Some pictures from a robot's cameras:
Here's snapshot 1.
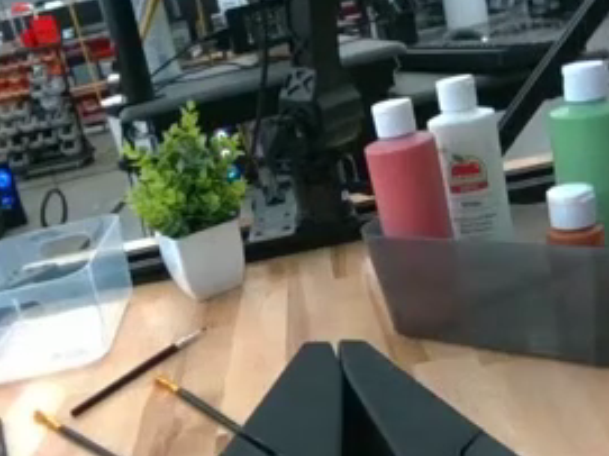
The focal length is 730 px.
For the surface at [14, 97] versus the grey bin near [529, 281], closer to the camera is the grey bin near [529, 281].
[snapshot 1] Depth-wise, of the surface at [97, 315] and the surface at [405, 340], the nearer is the surface at [405, 340].
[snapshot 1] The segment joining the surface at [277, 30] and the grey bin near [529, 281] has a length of 42 cm.
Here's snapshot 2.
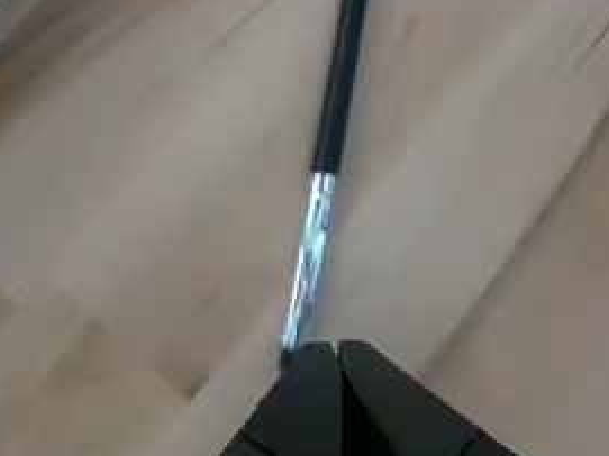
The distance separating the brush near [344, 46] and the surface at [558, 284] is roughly 8 cm.
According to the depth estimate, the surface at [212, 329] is 17 cm from the camera.
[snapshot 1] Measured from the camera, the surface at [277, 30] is 76 cm away.
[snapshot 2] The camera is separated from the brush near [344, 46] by 18 cm.
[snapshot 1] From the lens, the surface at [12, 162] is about 460 cm away.
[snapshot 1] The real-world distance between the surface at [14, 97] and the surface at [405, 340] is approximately 453 cm.
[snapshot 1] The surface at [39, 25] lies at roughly 448 cm from the camera.
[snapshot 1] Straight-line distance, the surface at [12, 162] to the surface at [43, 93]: 49 cm.
